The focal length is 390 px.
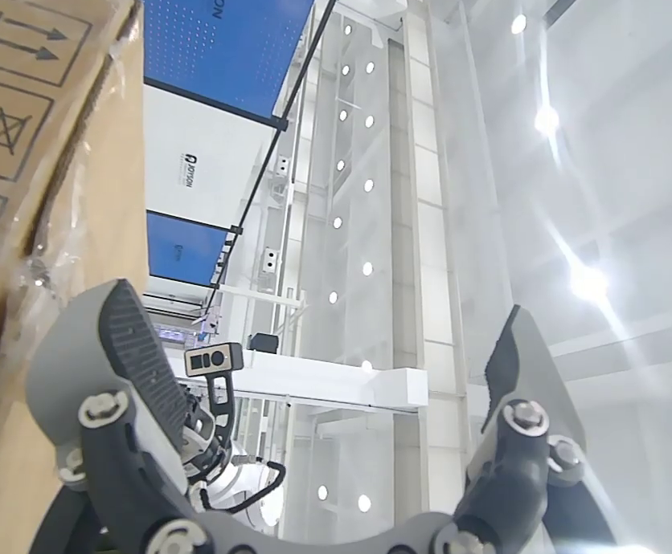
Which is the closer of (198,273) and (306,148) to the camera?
(198,273)

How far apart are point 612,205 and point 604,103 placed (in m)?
1.147

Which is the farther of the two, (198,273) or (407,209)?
(407,209)

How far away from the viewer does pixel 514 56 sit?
5266mm

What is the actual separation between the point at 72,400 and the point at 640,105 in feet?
16.873

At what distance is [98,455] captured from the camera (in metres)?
0.068

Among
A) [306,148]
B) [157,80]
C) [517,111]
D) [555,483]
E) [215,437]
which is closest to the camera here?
[555,483]

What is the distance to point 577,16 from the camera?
4507 millimetres

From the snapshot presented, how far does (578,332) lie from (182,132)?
13.957ft

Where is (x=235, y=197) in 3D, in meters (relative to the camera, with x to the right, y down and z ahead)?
(-0.784, -0.625, 3.029)

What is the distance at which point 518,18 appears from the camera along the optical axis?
17.185ft

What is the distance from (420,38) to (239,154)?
222.88 inches

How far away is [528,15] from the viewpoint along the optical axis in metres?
5.089

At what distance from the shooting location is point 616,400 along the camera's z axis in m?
3.699

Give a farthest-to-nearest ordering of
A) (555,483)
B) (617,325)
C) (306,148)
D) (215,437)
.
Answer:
(306,148) > (617,325) > (215,437) > (555,483)

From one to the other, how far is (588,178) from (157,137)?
426.9 cm

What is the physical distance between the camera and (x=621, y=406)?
364.2 centimetres

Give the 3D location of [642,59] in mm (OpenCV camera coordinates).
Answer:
(3076, -2200, 3802)

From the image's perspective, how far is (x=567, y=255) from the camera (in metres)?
4.337

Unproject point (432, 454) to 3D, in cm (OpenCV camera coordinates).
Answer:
(126.4, 231.9, 490.2)

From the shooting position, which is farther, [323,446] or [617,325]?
[323,446]

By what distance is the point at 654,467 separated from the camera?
329.5 cm

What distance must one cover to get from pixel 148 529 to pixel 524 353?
0.092 meters
